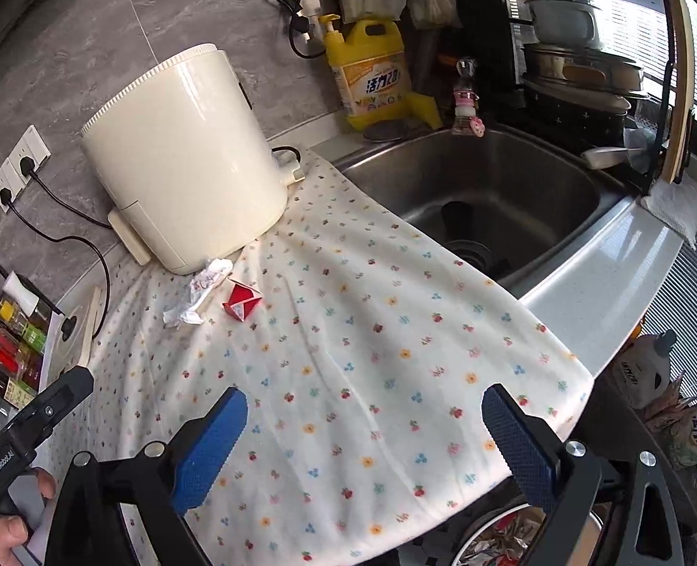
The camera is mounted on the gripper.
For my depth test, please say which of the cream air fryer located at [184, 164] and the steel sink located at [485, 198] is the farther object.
The steel sink
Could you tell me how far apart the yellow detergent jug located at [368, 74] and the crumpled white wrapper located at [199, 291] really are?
0.446 meters
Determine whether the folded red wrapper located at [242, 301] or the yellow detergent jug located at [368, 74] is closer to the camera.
The folded red wrapper
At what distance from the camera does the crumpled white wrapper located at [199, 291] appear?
0.294 meters
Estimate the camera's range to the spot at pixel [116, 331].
0.360 meters
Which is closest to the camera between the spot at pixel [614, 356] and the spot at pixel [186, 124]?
The spot at pixel [614, 356]
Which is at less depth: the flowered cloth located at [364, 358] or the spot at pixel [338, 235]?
The flowered cloth located at [364, 358]
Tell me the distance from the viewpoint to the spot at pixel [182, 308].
0.293 meters
